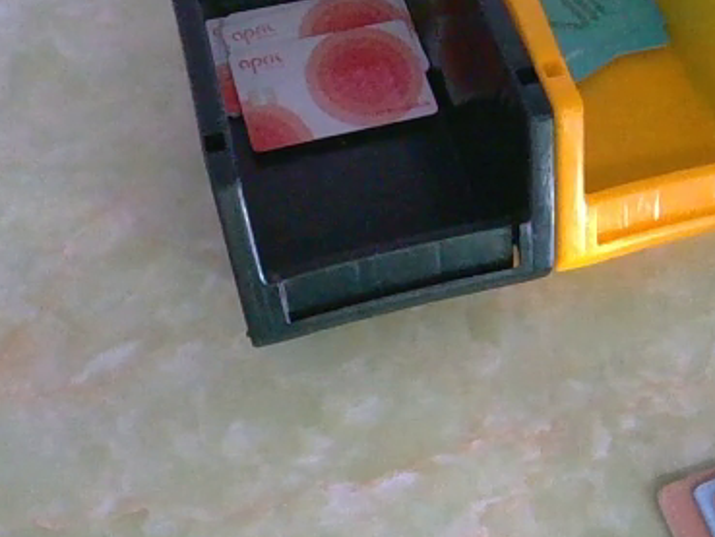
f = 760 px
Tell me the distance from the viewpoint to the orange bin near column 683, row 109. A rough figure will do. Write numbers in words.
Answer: Thirty-six centimetres
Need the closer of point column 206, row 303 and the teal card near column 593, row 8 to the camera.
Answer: Point column 206, row 303
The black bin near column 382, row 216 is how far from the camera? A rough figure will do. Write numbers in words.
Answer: Thirty-three centimetres
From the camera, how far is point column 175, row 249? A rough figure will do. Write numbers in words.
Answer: Thirty-two centimetres
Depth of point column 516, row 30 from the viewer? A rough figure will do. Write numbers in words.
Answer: Twenty-eight centimetres
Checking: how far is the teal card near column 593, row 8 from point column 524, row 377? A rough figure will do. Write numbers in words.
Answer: Nineteen centimetres
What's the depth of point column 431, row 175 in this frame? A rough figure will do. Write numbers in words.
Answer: Thirty-four centimetres
